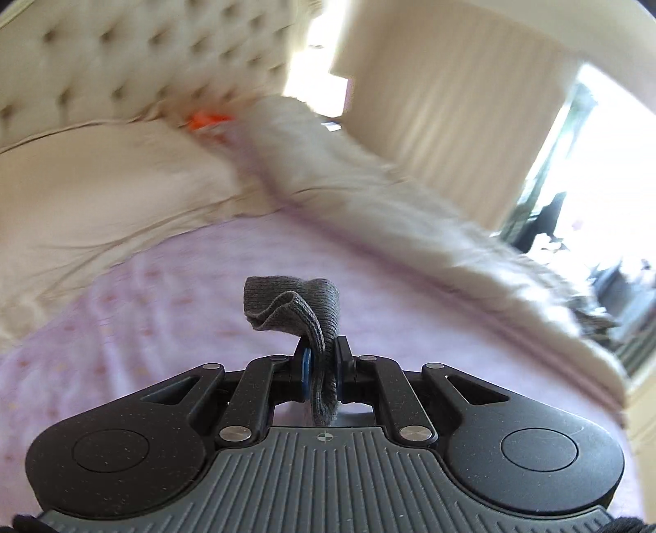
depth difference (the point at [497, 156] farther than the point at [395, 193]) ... 75.4 cm.
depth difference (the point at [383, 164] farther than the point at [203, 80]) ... 44.2 cm.
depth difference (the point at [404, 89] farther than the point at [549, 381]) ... 128.6 cm.
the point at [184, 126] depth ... 77.3 cm.
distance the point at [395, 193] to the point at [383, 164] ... 27.1 cm.
